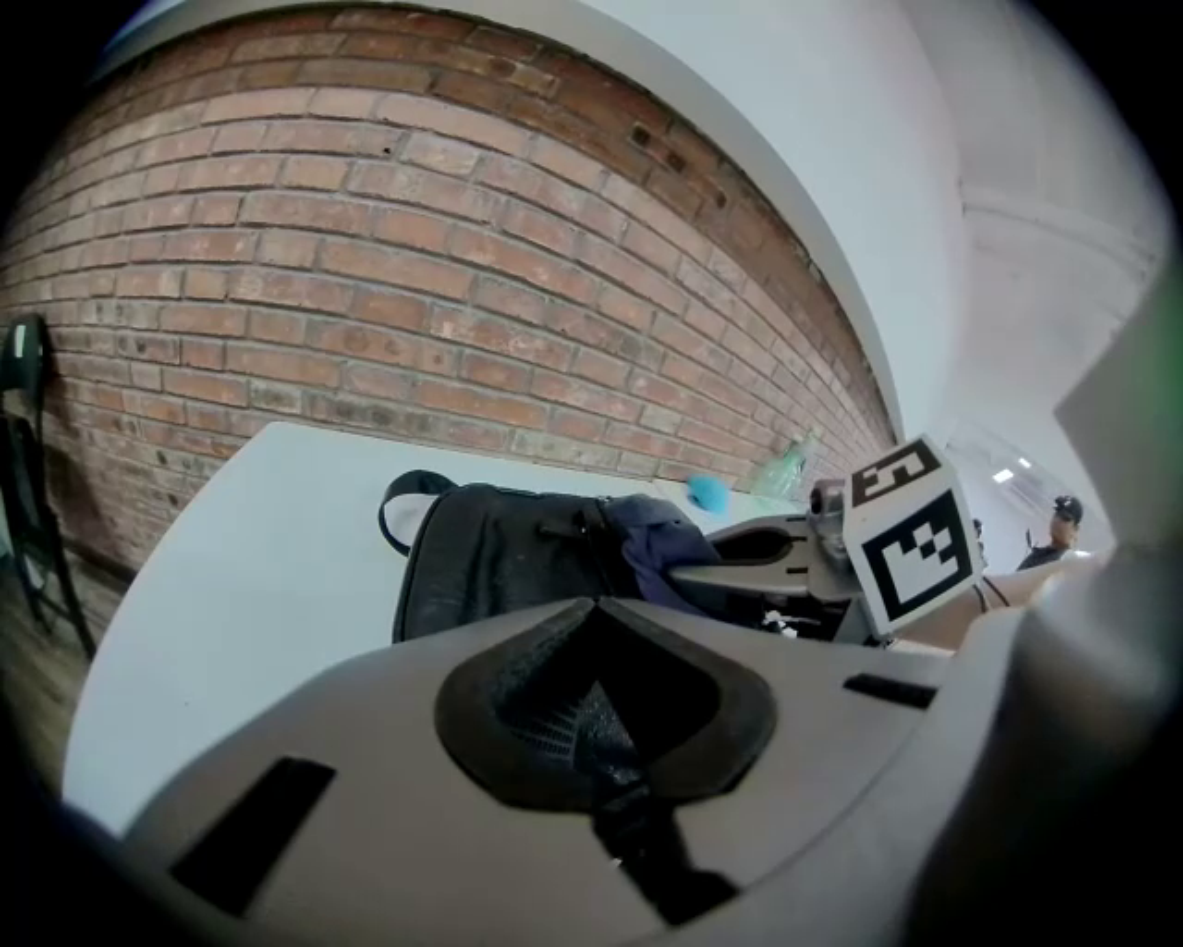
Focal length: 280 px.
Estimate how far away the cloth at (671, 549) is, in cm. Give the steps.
Real span ~ 5.8 cm
Edges: (633, 568), (703, 535)
Apparent span = sqrt((703 - 633)**2 + (568 - 535)**2) = 77 px
Distance = focal length * real span / apparent span = 280 * 5.8 / 77 = 21.1 cm
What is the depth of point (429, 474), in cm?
30.6
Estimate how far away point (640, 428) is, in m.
0.607
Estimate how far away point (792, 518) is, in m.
0.187
